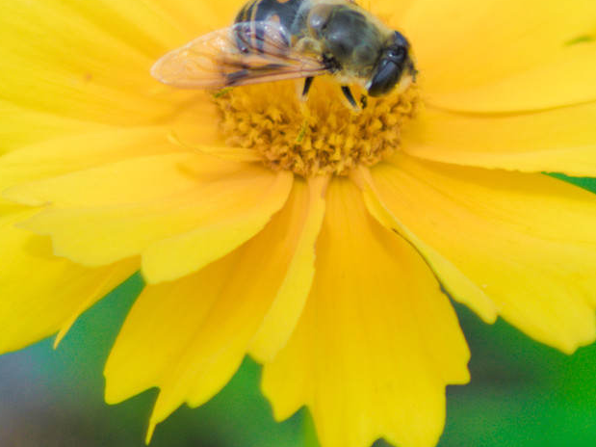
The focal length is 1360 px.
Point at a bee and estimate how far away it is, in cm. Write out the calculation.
Position in the image: (293, 23)
Opposite edges: (241, 9), (414, 61)
Apparent size = sqrt((414 - 241)**2 + (61 - 9)**2) = 181 px
Actual size ~ 1.2 cm
Distance from the camera = focal length * actual size / apparent size = 1360 * 1.2 / 181 = 9.0 cm
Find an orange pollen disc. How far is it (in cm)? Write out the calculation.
Position in the image: (313, 125)
Opposite edges: (221, 120), (402, 129)
Apparent size = sqrt((402 - 221)**2 + (129 - 120)**2) = 181 px
Actual size ~ 1.3 cm
Distance from the camera = focal length * actual size / apparent size = 1360 * 1.3 / 181 = 9.8 cm
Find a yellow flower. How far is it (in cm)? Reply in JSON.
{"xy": [323, 174], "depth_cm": 9.3}
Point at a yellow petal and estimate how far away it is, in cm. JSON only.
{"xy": [572, 133], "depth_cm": 9.3}
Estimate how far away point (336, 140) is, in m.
0.09
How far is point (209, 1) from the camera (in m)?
0.10
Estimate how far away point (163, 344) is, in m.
0.09
